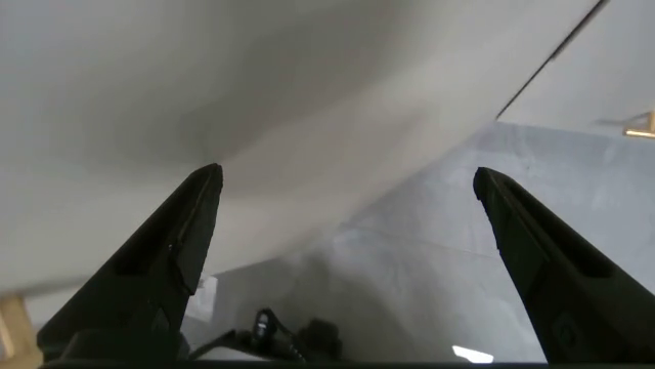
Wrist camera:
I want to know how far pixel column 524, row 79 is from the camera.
0.415m
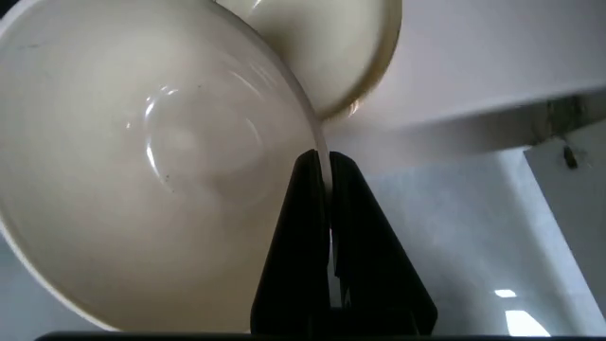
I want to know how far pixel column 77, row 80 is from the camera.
0.158m
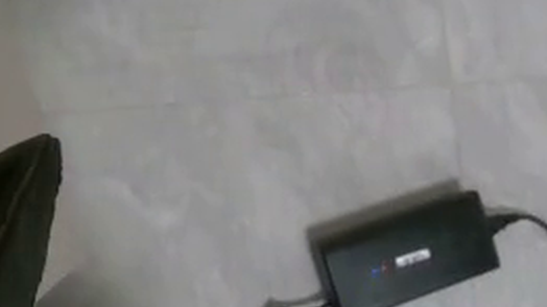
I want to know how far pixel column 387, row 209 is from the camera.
0.822m
